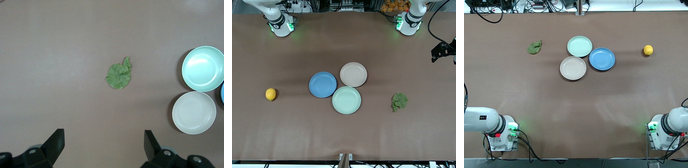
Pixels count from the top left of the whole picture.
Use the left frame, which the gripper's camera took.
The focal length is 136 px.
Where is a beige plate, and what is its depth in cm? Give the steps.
Location: (194, 112)
Opposite edges: (171, 112), (216, 112)
Span in pixels = 216 − 171 = 45 px
Real span ≈ 19.7 cm
Depth = focal length × real span / span in pixels = 136 × 19.7 / 45 = 59.5 cm
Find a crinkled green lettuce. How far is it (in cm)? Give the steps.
Location: (119, 75)
Opposite edges: (118, 63), (118, 89)
Span in pixels = 89 − 63 = 26 px
Real span ≈ 11.4 cm
Depth = focal length × real span / span in pixels = 136 × 11.4 / 26 = 59.6 cm
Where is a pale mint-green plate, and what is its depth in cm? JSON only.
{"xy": [203, 68], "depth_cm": 60.6}
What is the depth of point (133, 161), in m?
0.647
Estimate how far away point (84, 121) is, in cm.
63.0
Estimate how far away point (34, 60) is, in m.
0.606
